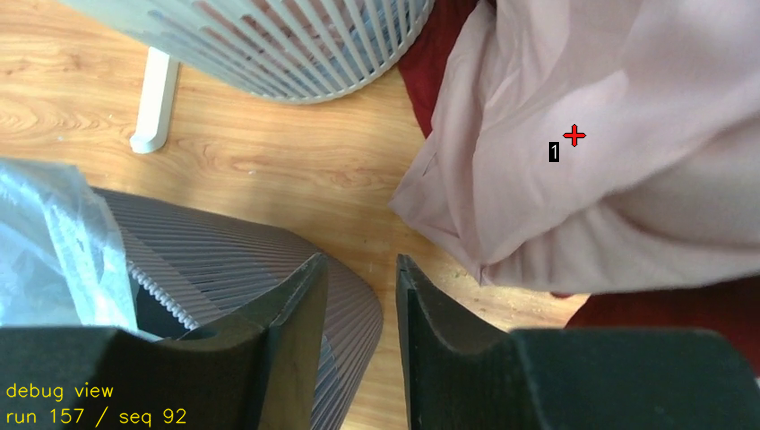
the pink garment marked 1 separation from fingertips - 9 cm
